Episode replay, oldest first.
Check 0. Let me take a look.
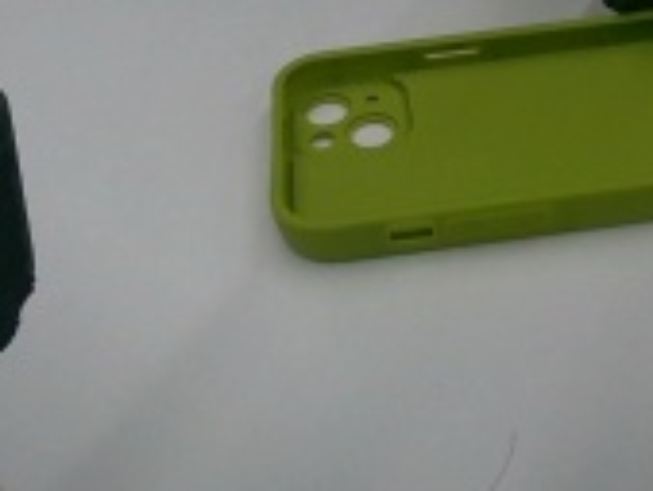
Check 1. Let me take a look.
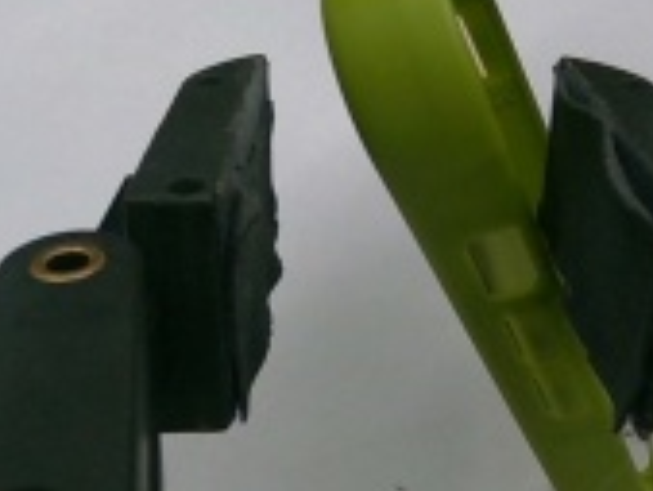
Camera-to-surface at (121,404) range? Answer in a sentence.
From the lens, the surface at (121,404) is about 6.3 cm away.
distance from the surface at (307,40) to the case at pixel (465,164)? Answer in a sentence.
The case at pixel (465,164) lies at a distance from the surface at (307,40) of about 28.1 cm.
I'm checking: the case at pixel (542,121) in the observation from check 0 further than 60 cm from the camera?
Nope
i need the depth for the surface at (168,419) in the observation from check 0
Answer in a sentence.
Measured from the camera, the surface at (168,419) in the observation from check 0 is 19.3 cm away.
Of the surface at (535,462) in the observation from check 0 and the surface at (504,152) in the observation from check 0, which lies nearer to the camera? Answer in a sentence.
Depth-wise, of the surface at (535,462) in the observation from check 0 and the surface at (504,152) in the observation from check 0, the nearer is the surface at (535,462) in the observation from check 0.
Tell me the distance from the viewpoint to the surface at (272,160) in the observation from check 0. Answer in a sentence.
The range from the camera to the surface at (272,160) in the observation from check 0 is 23.0 cm.
